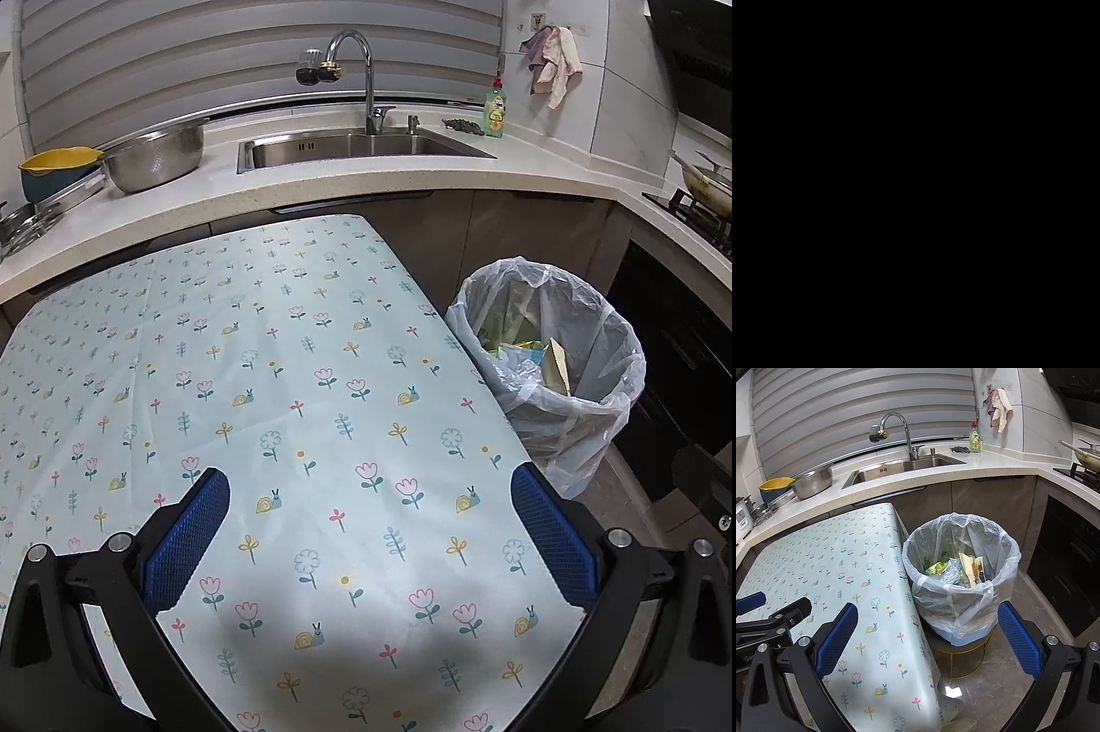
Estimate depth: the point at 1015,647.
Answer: 7.4 cm.
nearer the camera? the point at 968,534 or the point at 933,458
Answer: The point at 968,534.
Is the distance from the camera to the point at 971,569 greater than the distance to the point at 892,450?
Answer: No.
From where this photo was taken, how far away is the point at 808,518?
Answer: 59.5 cm.
